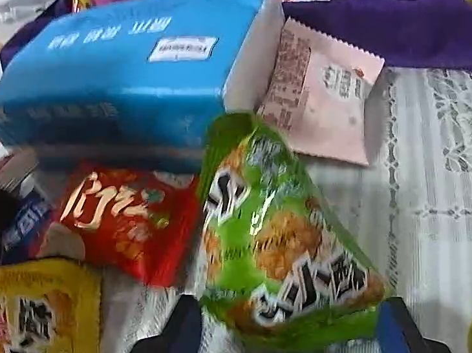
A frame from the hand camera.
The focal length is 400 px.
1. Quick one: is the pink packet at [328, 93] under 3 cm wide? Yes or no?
no
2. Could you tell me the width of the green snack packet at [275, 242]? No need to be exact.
4 cm
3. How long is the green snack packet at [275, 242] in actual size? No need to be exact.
7 cm
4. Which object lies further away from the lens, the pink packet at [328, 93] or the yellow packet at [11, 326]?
the pink packet
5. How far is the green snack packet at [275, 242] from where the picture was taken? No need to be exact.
11 cm
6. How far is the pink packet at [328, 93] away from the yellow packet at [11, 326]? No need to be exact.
16 cm
